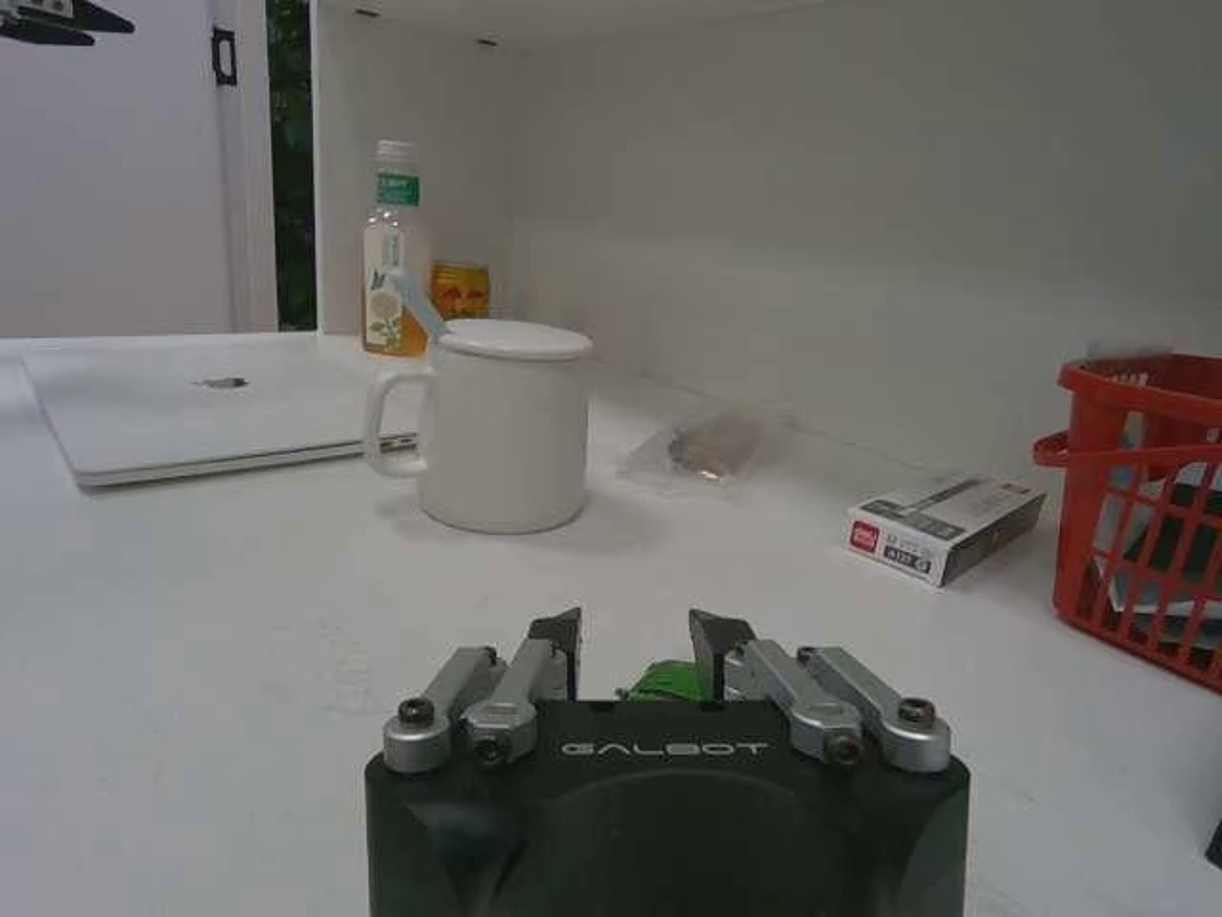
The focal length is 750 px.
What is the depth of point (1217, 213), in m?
0.41
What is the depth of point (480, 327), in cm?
39.7
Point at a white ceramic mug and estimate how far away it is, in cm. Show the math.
Location: (499, 467)
Opposite edges: (366, 420), (587, 430)
Size in pixels = √((587 − 366)² + (430 − 420)²) = 221 px
Actual size ≈ 11.2 cm
Depth = focal length × actual size ÷ size in pixels = 750 × 11.2 ÷ 221 = 38.0 cm
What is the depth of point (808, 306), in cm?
62.1
